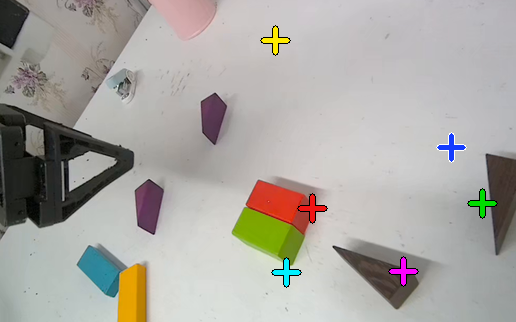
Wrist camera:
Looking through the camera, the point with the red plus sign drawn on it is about 34.8 cm away.
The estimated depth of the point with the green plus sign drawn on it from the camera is 28.0 cm.
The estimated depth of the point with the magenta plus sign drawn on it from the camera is 25.5 cm.
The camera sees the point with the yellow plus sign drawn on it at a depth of 52.8 cm.
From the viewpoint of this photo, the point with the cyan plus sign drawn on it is 33.2 cm away.
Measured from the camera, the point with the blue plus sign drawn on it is 31.5 cm away.
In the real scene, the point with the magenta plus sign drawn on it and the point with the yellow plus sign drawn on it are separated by 37.2 cm, point to point.
